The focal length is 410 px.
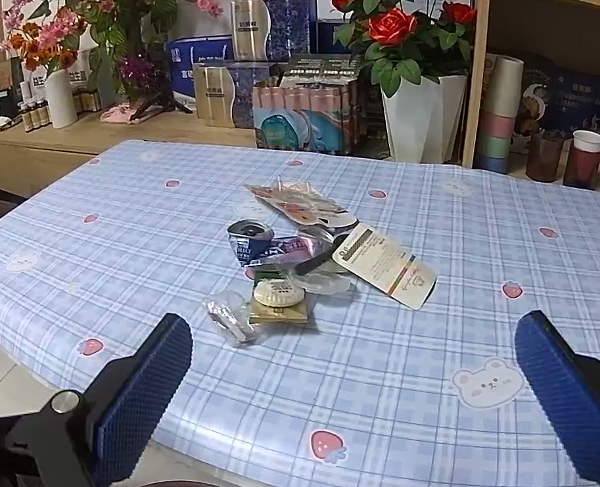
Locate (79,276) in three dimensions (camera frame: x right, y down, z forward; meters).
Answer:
(-0.290, 0.048, 0.474)

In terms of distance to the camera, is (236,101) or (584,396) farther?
(236,101)

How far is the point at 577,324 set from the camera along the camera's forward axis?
0.354 metres

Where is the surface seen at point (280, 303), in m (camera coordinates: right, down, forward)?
(-0.020, 0.059, 0.391)

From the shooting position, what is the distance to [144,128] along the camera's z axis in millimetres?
1077

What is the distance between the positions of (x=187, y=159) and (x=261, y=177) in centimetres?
18.9

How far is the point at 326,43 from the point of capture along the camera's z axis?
897mm

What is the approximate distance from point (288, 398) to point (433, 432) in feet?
0.404

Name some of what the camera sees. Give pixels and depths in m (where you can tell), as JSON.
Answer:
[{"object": "small clear bag", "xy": [233, 317]}, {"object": "low counter", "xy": [119, 135]}, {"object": "white card", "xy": [388, 274], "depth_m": 0.429}, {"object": "table", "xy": [486, 310], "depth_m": 0.394}, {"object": "crushed can", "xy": [250, 241], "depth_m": 0.452}]

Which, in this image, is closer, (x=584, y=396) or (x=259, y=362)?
(x=584, y=396)

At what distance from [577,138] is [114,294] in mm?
800

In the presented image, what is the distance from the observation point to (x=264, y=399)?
0.327 metres

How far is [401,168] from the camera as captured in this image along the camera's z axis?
2.289 feet

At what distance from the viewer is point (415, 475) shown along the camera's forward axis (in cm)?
25.8

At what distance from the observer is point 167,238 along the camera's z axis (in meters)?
0.540

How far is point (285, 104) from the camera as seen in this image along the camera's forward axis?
2.491 feet

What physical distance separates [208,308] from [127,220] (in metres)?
0.260

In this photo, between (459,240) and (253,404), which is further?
(459,240)
